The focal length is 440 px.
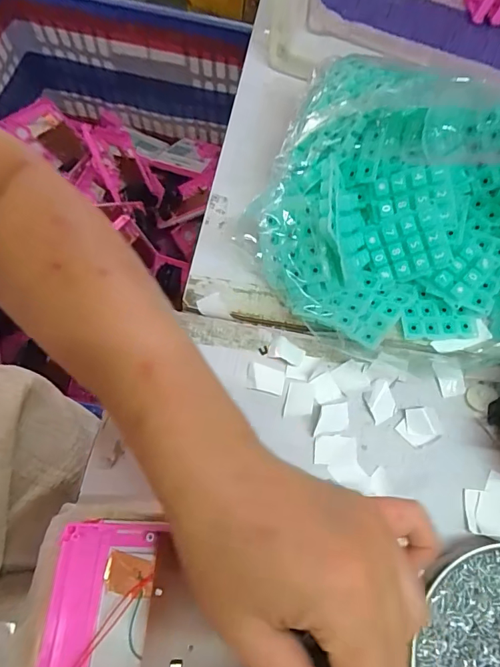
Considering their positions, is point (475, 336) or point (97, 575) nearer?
point (97, 575)

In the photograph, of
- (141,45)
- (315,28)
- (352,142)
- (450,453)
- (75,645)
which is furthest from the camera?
(141,45)

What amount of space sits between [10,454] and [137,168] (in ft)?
2.524

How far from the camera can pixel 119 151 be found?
0.961 meters

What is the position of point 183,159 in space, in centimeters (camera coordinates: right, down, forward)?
(-14.4, -39.2, 105.0)

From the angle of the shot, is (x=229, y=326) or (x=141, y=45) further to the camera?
(x=141, y=45)

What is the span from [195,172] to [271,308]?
0.760 m

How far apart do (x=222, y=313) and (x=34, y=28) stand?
1.026 meters

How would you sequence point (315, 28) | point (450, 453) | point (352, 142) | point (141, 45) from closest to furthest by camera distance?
point (450, 453) → point (352, 142) → point (315, 28) → point (141, 45)

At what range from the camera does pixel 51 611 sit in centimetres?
23.4

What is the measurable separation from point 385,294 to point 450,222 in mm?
70

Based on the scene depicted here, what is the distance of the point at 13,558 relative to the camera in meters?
0.371

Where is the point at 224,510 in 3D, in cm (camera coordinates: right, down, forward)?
(-0.9, 6.8, 16.5)

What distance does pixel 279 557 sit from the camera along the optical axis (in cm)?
14.8

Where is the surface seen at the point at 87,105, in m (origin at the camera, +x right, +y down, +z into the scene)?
(-0.389, -0.555, 1.173)

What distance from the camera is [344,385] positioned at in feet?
1.056

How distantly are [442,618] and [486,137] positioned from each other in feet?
1.131

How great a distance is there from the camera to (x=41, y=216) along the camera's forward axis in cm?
25.1

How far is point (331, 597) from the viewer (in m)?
0.140

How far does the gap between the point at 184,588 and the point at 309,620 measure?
4.39 inches

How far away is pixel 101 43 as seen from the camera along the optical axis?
102.5 centimetres

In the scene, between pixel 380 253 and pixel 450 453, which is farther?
pixel 380 253

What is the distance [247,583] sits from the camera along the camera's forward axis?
151 mm
